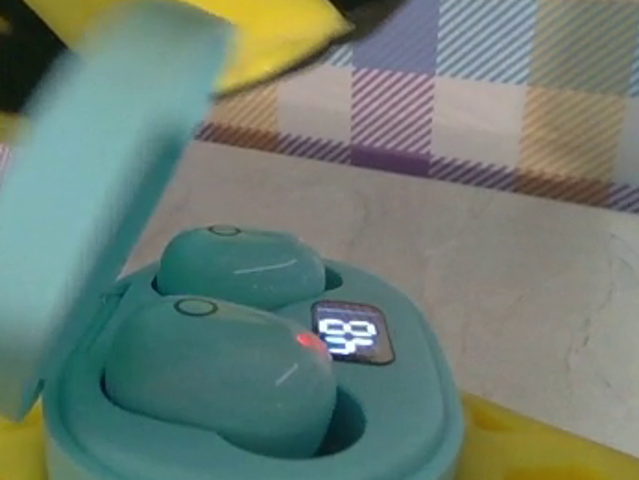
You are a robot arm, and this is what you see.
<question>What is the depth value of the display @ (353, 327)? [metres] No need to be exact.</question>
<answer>0.08 metres</answer>
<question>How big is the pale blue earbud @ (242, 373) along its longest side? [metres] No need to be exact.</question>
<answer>0.02 metres</answer>
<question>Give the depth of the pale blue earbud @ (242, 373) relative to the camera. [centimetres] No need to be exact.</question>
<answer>7 centimetres</answer>
